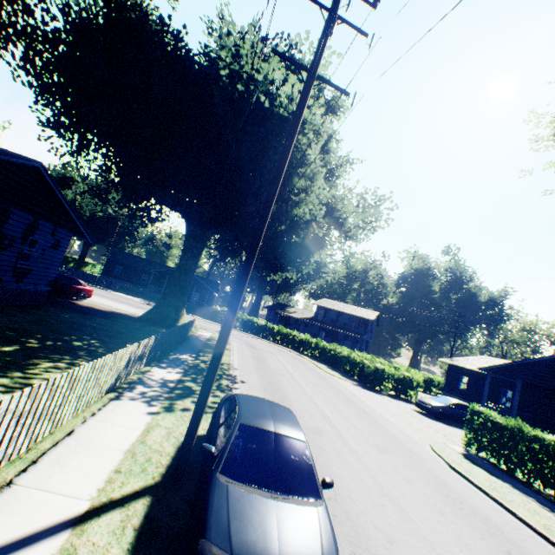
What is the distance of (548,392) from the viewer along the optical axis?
2319 cm

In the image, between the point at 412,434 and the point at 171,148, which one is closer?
the point at 412,434

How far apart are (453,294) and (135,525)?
92.5m

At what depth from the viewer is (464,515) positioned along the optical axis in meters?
7.31

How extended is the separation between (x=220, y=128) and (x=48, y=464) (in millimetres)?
17010

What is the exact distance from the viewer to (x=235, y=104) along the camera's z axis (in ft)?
54.6

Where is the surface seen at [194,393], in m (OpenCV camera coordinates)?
(-2.86, 4.00, 9.59)

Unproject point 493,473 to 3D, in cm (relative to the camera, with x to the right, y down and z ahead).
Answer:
(875, 794, 1122)

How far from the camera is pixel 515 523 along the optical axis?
7.82 meters

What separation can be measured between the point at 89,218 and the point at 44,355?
5565cm

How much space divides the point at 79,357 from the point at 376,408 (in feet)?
51.1

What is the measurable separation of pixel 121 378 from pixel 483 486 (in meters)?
12.5

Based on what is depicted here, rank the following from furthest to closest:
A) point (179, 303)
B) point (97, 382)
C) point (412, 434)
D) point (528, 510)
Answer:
point (179, 303) → point (412, 434) → point (528, 510) → point (97, 382)

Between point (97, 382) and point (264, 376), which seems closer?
point (97, 382)

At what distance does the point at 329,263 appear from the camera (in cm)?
7000

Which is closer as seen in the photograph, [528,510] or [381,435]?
[528,510]

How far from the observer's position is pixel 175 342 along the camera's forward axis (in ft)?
54.0

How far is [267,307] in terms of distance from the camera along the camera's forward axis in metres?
57.6

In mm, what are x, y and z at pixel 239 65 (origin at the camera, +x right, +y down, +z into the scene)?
(-1901, -10685, 13984)

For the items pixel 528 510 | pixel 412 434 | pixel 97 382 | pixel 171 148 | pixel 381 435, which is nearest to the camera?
pixel 97 382

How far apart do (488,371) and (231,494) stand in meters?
27.6

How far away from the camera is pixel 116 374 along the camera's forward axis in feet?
26.0

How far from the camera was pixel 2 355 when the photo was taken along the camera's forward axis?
26.5 ft
